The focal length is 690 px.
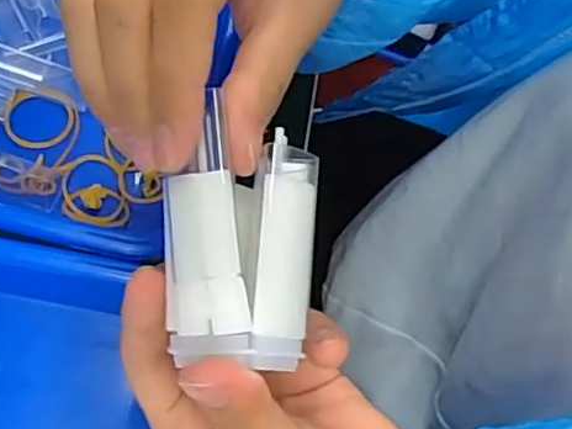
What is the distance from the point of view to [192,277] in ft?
0.62

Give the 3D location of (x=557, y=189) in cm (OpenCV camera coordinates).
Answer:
(10.0, -1.0, 27.3)

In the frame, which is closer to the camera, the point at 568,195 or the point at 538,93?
the point at 568,195

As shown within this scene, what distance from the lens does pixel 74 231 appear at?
0.976 feet

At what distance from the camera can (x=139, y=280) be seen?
19.9 centimetres

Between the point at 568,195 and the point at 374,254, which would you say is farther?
the point at 374,254

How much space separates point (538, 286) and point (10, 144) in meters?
0.24

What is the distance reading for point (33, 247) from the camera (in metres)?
0.29

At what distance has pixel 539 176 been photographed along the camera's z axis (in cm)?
28.8

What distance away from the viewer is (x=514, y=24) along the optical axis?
0.29 m

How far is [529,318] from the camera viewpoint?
282 mm

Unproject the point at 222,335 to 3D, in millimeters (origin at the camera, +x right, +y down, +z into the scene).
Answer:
(-17, 33, 184)

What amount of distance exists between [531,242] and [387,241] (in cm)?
10.6

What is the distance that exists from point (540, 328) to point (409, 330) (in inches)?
4.53

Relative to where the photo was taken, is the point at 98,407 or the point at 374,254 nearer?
the point at 98,407

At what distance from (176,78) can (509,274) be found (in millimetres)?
179

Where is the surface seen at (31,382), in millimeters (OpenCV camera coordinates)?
(-113, 75, 293)

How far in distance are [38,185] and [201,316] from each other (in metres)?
0.17

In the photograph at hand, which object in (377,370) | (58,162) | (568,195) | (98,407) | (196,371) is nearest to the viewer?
(196,371)

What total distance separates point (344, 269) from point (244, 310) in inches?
8.79

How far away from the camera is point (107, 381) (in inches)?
11.76

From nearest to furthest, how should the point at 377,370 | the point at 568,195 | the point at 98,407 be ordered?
the point at 568,195, the point at 98,407, the point at 377,370

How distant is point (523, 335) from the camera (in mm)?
284
